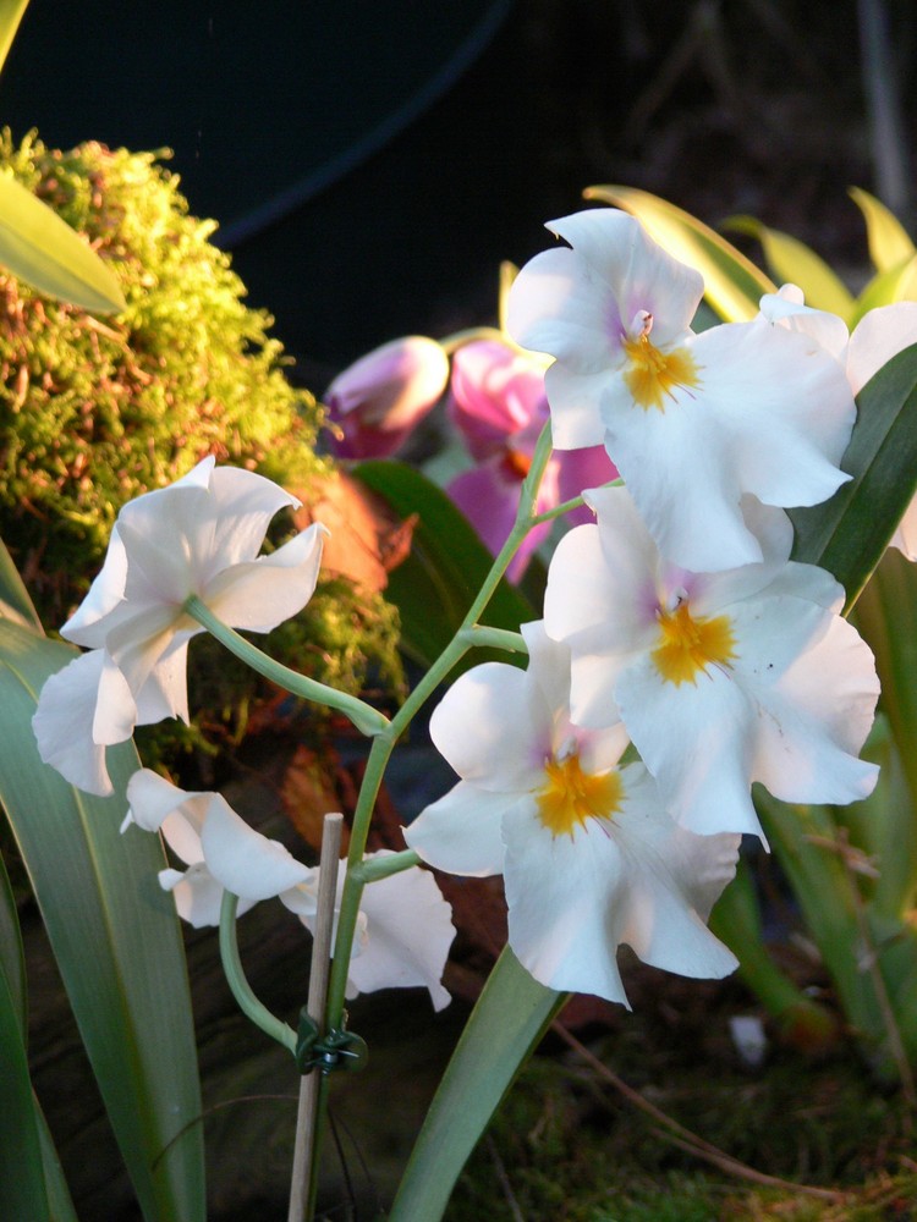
How long is the white orchid flower @ (570, 832) physically?
=> ~6.5 cm
